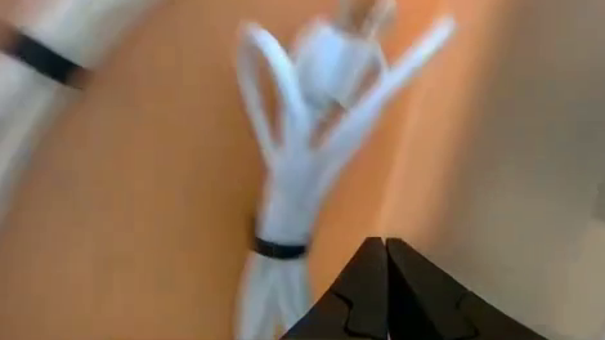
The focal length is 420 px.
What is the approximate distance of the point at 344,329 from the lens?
0.199ft

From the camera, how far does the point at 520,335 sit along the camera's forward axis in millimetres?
56

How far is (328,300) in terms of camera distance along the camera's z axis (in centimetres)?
7.1

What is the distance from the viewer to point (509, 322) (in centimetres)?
6.0

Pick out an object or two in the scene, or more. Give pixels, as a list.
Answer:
- white cable (301, 164)

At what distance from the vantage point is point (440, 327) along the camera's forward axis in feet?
0.199

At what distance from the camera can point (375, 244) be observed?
10.0 centimetres
